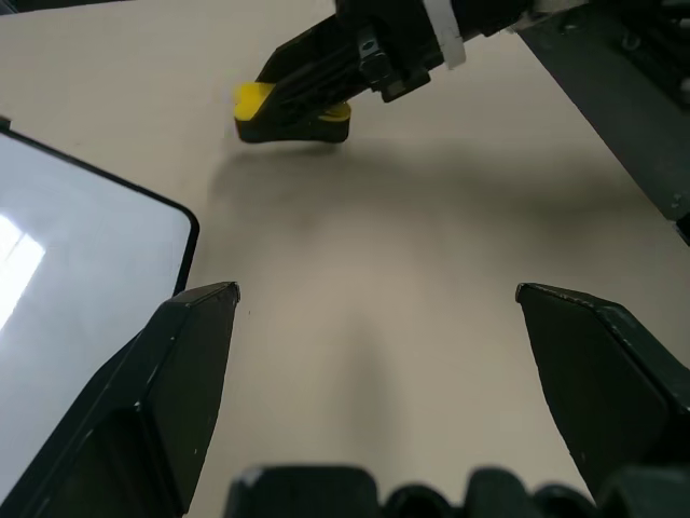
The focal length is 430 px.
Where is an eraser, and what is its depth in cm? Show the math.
Position in the image: (256, 100)
Edge pixels: (235, 118), (259, 82)
Size in pixels = √((259 − 235)² + (118 − 82)²) = 43 px
True size ≈ 2.6 cm
Distance from the camera = focal length × true size / size in pixels = 430 × 2.6 / 43 = 26.0 cm
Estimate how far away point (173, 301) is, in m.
0.078
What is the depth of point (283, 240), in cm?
22.8
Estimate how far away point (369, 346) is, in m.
0.189
